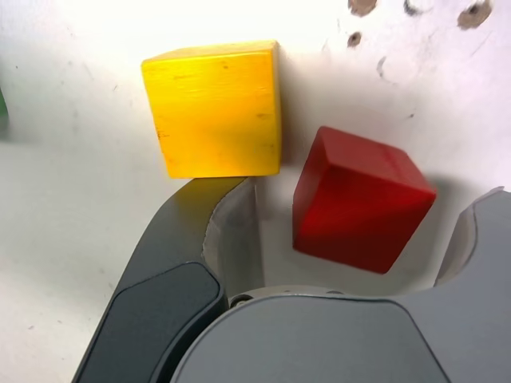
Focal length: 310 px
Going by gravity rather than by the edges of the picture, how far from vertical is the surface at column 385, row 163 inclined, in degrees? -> 1
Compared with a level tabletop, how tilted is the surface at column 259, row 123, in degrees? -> 2
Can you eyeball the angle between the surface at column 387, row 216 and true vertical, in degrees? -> 89
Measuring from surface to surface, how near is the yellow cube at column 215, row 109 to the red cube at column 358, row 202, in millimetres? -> 14
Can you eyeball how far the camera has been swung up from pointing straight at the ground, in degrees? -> 30
